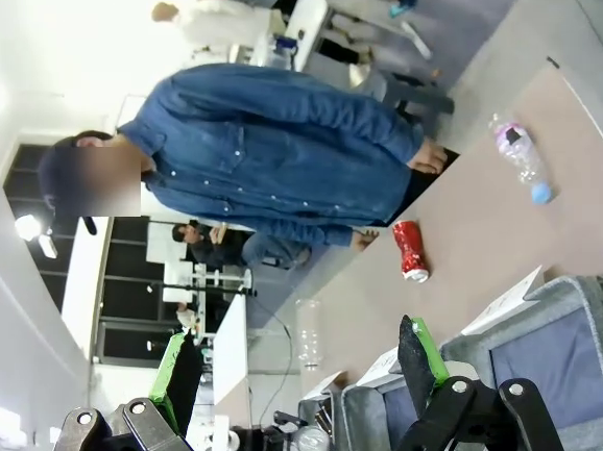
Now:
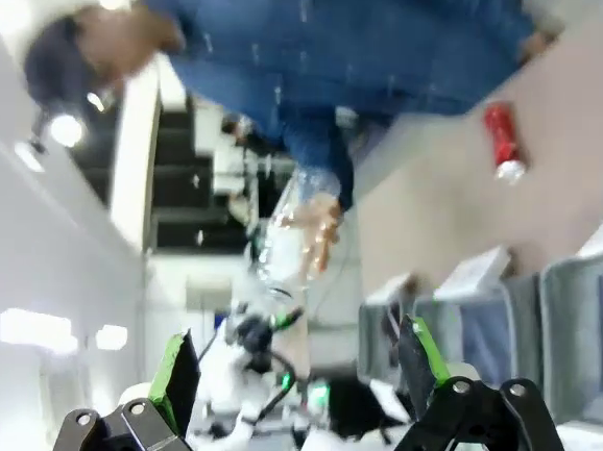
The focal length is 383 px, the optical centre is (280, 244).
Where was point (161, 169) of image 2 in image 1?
[111, 279]
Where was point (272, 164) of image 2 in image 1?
[220, 279]
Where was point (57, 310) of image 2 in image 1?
[8, 403]
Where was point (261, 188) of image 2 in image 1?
[208, 302]
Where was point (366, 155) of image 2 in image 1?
[309, 272]
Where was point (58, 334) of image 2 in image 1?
[10, 422]
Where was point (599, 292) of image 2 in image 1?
[491, 365]
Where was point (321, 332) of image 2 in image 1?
hidden
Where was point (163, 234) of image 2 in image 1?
[109, 344]
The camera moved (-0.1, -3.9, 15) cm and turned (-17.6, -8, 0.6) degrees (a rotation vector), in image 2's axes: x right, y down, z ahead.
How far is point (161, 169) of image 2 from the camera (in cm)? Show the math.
In image 1: (111, 279)
Lens distortion: too large to triangulate
Estimated depth ≈ 551.2 cm
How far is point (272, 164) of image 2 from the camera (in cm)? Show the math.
In image 1: (220, 279)
Lens distortion: small
Corrected for the turn = (220, 279) rotated by (17.6, 8, -0.6) degrees = (273, 160)
Disparity in y = 160 - 164 = -4 px, too small to triangulate
Estimated depth ≈ 422.6 cm
